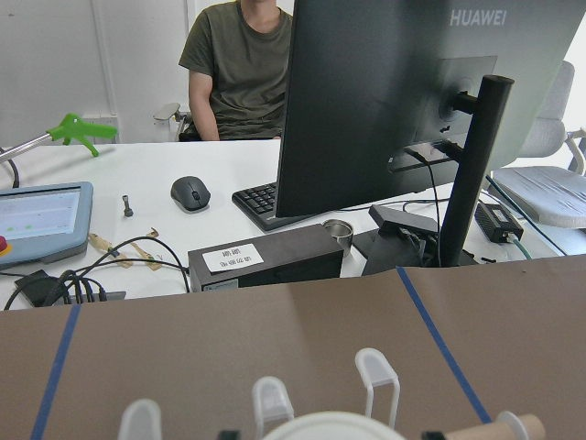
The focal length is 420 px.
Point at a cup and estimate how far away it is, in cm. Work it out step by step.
Location: (341, 229)
Edge pixels: (332, 219), (350, 245)
Size in the image = sqrt((350 - 332)^2 + (245 - 219)^2) = 32 px
True size ≈ 5.8 cm
Depth = focal length * true size / size in the image = 420 * 5.8 / 32 = 76.1 cm
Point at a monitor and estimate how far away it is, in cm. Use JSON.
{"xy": [379, 68], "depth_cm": 52.0}
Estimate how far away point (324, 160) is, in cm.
57.0
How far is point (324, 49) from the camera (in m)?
0.474
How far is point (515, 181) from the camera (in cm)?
174.4
